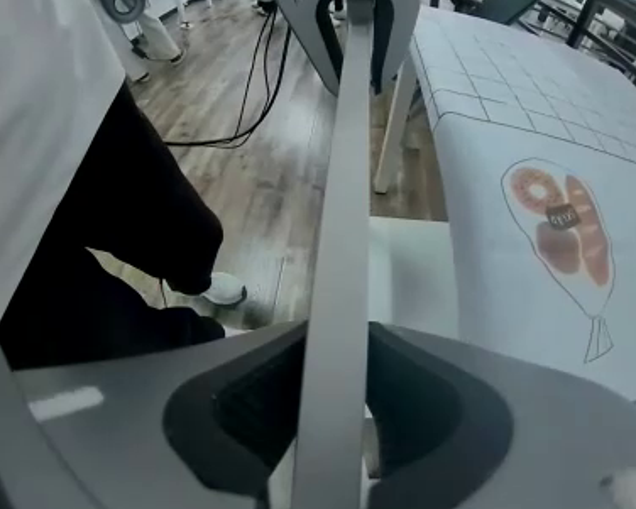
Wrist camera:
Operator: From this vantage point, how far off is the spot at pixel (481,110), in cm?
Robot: 24.7
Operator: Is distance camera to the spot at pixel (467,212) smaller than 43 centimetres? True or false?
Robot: true
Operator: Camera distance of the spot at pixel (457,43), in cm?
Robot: 33.5
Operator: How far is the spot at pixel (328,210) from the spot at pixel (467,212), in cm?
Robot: 16.0
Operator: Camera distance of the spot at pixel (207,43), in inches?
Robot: 75.6
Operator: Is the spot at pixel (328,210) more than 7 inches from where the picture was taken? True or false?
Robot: false
